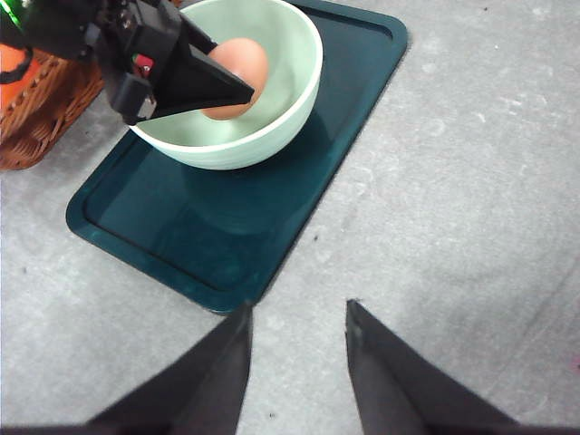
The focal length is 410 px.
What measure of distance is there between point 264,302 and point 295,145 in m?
0.115

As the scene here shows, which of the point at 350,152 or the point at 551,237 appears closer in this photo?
the point at 551,237

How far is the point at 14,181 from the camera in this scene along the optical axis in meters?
0.322

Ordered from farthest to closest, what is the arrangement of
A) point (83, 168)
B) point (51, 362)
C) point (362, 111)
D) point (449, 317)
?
point (83, 168), point (362, 111), point (51, 362), point (449, 317)

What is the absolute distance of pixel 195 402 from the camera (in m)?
0.073

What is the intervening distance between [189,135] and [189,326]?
13.5 centimetres

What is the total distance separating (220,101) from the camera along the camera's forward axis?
251 mm

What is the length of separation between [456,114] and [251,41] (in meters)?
0.150

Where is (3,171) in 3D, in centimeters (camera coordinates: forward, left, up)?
(32.9, 23.6, 3.6)

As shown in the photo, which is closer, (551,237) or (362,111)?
(551,237)

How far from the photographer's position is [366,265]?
25.2cm

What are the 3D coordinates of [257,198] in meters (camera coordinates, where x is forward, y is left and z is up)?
(0.281, 0.027, 0.012)

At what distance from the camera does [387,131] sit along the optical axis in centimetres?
29.3

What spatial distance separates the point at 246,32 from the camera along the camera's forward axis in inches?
11.76

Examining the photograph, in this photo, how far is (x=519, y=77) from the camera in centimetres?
29.7

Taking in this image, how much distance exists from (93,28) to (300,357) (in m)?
0.202

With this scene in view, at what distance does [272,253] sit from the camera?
10.18 inches

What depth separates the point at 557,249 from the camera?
0.240 meters

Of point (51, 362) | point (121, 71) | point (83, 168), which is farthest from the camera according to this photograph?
point (83, 168)

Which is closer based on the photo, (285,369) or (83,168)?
(285,369)

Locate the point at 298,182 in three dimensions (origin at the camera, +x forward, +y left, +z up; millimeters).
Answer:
(282, -1, 23)

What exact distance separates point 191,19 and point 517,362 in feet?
0.978

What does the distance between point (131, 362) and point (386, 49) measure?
11.26 inches
